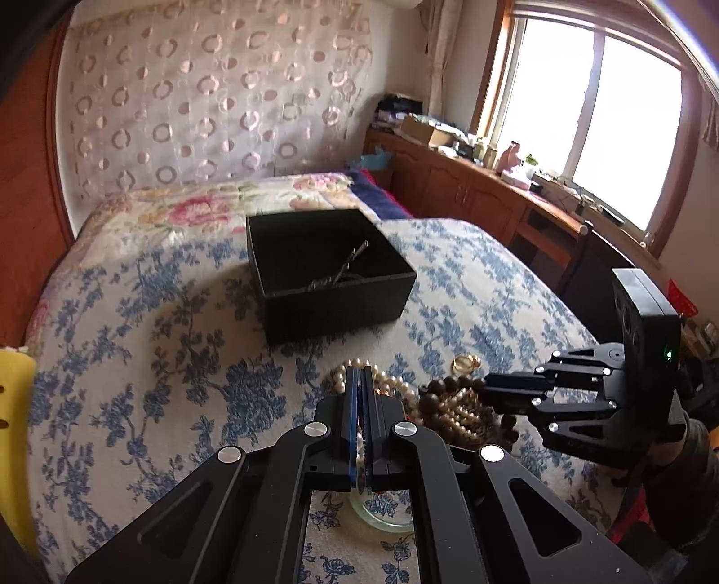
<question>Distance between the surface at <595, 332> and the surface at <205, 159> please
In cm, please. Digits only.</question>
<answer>233.6</answer>
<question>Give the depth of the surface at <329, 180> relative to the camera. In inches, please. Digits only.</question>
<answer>53.1</answer>
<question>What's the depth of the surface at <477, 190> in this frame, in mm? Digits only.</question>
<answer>1328</answer>
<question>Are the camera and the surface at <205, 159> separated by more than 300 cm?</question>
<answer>no</answer>
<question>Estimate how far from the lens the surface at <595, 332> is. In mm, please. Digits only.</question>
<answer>629</answer>
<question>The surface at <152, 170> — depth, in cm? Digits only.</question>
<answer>135.3</answer>
